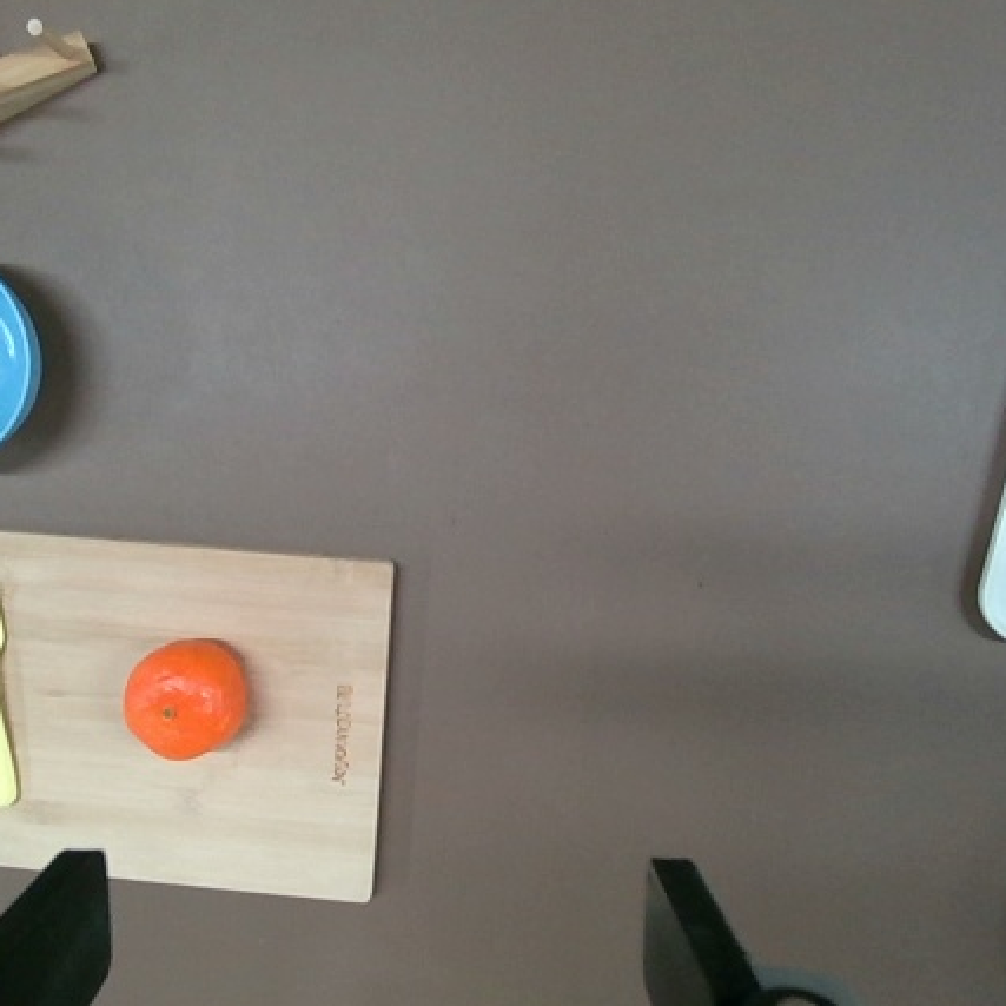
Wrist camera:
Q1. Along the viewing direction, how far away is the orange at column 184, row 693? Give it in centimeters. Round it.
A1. about 55 centimeters

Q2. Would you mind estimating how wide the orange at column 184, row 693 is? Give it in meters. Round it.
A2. about 0.08 meters

